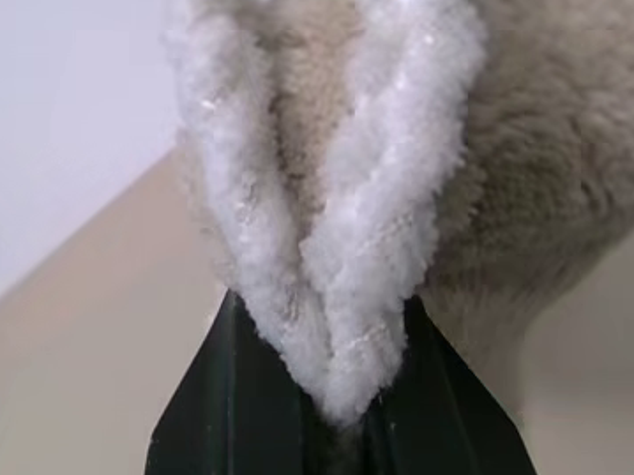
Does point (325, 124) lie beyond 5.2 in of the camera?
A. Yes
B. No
B
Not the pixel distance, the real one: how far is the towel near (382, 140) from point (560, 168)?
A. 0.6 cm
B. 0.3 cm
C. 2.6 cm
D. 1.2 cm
C
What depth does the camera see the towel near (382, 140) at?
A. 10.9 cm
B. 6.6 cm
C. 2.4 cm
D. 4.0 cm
B
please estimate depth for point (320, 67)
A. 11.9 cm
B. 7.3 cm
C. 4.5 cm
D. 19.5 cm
B
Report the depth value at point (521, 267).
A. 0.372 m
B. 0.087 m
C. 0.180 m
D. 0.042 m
B
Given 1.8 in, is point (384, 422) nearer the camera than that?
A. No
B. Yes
A
